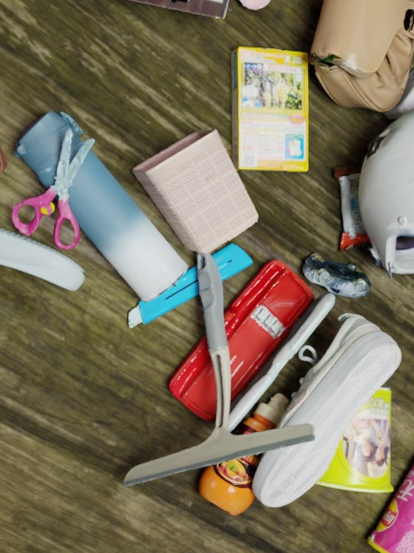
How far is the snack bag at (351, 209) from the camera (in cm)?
105.0
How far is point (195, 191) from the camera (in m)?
0.896
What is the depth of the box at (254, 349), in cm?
97.5
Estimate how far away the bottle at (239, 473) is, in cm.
100.5
